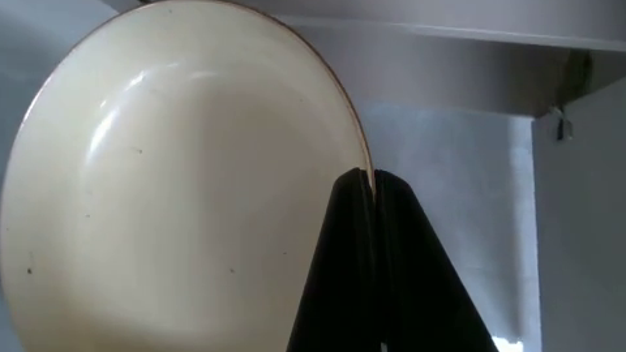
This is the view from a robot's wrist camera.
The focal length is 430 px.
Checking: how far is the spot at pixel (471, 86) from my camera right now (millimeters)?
Its depth is about 565 millimeters.
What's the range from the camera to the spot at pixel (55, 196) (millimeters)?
I'd say 173 millimeters.
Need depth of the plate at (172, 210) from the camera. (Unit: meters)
Its depth is about 0.174 meters.
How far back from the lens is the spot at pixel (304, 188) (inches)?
That's 6.2 inches.
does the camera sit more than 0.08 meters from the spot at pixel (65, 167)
yes
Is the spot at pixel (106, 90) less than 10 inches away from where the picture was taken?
yes
